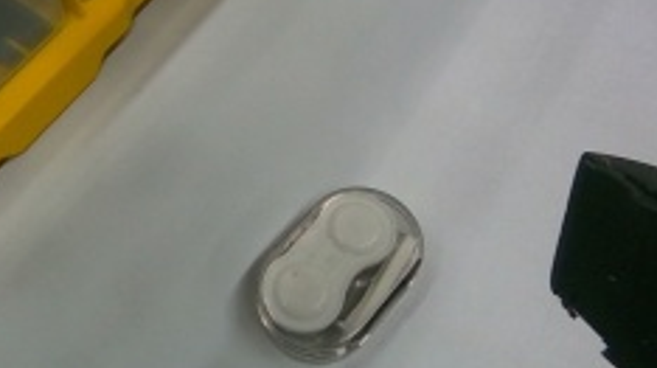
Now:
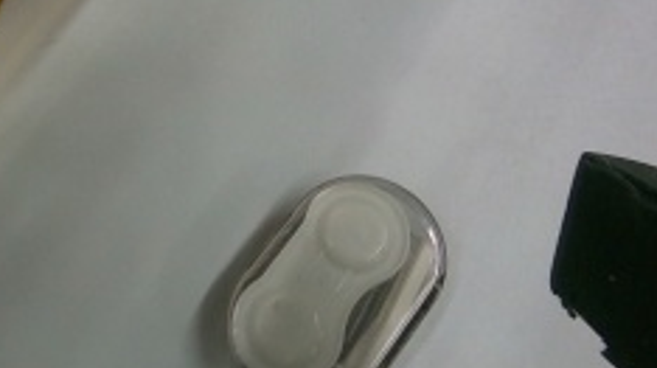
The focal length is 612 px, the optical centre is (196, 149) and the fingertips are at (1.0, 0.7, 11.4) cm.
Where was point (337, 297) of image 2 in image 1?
[340, 272]
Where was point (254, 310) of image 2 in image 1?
[278, 277]
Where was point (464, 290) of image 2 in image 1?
[442, 281]
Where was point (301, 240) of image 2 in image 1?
[316, 230]
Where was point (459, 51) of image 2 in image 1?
[446, 105]
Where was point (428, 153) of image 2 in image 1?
[418, 179]
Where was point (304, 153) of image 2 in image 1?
[323, 172]
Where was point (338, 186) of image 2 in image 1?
[345, 195]
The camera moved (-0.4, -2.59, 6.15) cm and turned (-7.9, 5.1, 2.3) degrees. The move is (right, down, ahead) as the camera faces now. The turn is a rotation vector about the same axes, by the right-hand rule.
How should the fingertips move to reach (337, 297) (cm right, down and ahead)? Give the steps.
Same point in image 1: (340, 272)
Lens distortion: small
Without the rotation = (340, 272) rotated by (7.9, -5.1, -2.3) degrees = (284, 180)
Shift in y = 180 - 297 = -117 px
Pixels from centre = 180 - 149 = 31 px
Depth = (focal length · move down - pixels from centre · move ahead) / shift = (612 · (-2.59) - 31 · 6.15) / (-117) = (-1585.08 - 190.65) / (-117) = -1775.73 / (-117) = 15.2 cm
Right of the camera = (x - centre x) · depth / focal length = (337 - 196) · 15.2 / 612 = 3.5 cm
Down from the camera = (y - centre y) · depth / focal length = (297 - 149) · 15.2 / 612 = 3.7 cm
From the fingertips = (right, down, depth) - fingertips = (3.5, 3.7, 15.2) - (1.0, 0.7, 11.4) = (2.5, 3.0, 3.8) cm
Between the fingers? no
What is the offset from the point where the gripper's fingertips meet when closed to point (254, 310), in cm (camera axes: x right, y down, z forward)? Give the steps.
Same point in image 1: (278, 277)
Lens distortion: small
Without the rotation = (278, 277) rotated by (7.9, -5.1, -2.3) degrees = (225, 188)
Shift in y = 188 - 310 = -122 px
Pixels from centre = 188 - 149 = 39 px
Depth = (focal length · move down - pixels from centre · move ahead) / shift = (612 · (-2.59) - 39 · 6.15) / (-122) = (-1585.08 - 239.85) / (-122) = -1824.93 / (-122) = 15.0 cm
Right of the camera = (x - centre x) · depth / focal length = (254 - 196) · 15.0 / 612 = 1.4 cm
Down from the camera = (y - centre y) · depth / focal length = (310 - 149) · 15.0 / 612 = 3.9 cm
From the fingertips = (right, down, depth) - fingertips = (1.4, 3.9, 15.0) - (1.0, 0.7, 11.4) = (0.4, 3.2, 3.6) cm
Between the fingers? no
